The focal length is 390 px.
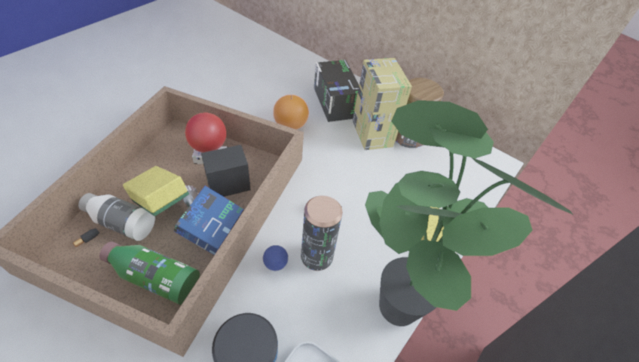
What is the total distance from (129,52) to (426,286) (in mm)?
932

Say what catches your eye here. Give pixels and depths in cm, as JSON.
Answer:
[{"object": "ball", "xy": [275, 258], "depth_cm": 58.2}, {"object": "box", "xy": [379, 102], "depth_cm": 70.3}, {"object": "bottle", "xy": [151, 271], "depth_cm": 53.7}, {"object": "sponge", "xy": [156, 190], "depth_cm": 57.8}]

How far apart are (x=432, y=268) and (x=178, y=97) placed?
1.974ft

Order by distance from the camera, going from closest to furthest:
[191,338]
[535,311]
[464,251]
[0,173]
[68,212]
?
[464,251]
[191,338]
[68,212]
[0,173]
[535,311]

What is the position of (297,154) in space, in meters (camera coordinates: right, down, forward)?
(-0.041, -0.049, 0.717)

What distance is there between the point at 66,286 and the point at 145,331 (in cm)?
11.7

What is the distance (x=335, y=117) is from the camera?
2.750 feet

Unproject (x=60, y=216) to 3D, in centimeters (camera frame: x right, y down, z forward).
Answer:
(-41.0, 5.5, 61.3)

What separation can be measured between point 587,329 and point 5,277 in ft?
3.064

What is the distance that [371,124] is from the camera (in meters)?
0.743

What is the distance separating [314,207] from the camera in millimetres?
528

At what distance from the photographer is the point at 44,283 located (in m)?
0.525

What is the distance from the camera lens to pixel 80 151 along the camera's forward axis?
0.738 meters

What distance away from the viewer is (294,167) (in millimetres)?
727

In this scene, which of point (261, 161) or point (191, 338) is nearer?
point (191, 338)

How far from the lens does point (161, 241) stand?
624 millimetres

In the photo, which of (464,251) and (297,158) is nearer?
(464,251)

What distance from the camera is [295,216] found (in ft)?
2.228
